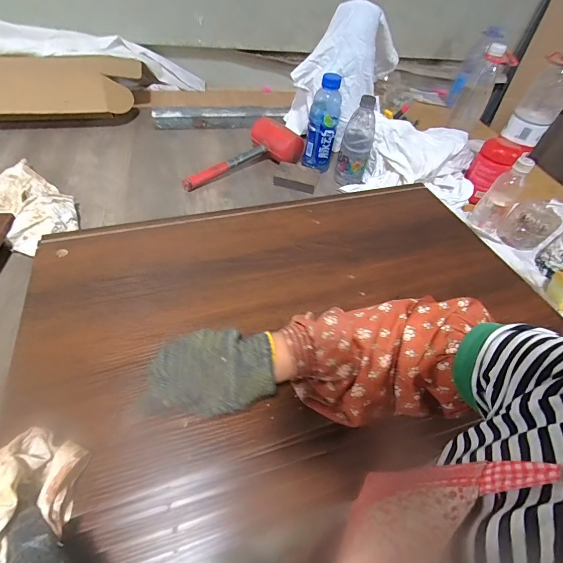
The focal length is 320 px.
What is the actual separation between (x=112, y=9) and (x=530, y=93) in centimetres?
120.3

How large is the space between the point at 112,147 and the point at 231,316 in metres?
0.633

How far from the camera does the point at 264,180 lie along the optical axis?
2.433 feet

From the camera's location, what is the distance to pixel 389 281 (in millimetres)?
474

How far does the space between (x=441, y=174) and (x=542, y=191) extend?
392 millimetres

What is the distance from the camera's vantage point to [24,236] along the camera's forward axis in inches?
21.39

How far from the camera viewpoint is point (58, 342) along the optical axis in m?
0.371

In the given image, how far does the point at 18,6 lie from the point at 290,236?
1.281 metres

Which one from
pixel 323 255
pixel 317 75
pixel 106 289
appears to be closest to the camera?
pixel 106 289

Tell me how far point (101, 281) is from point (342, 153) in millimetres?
543

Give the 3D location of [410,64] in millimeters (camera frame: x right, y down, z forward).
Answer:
(427, -716, 1067)

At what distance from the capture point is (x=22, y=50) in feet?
2.790

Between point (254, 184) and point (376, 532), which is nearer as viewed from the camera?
point (376, 532)

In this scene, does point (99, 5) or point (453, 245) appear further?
point (99, 5)

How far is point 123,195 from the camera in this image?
2.181 feet

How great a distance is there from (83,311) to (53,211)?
0.270 meters

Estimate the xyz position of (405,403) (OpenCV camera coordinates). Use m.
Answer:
(0.125, 0.123, 0.325)

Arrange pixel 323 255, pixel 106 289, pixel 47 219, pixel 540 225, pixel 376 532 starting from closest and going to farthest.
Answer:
1. pixel 376 532
2. pixel 106 289
3. pixel 323 255
4. pixel 47 219
5. pixel 540 225

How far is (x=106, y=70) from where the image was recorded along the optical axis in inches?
36.02

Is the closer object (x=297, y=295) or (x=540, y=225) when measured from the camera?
(x=297, y=295)

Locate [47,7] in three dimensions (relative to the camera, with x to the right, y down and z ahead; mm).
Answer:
(-753, -882, 1040)

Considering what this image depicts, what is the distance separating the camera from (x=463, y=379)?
291 millimetres
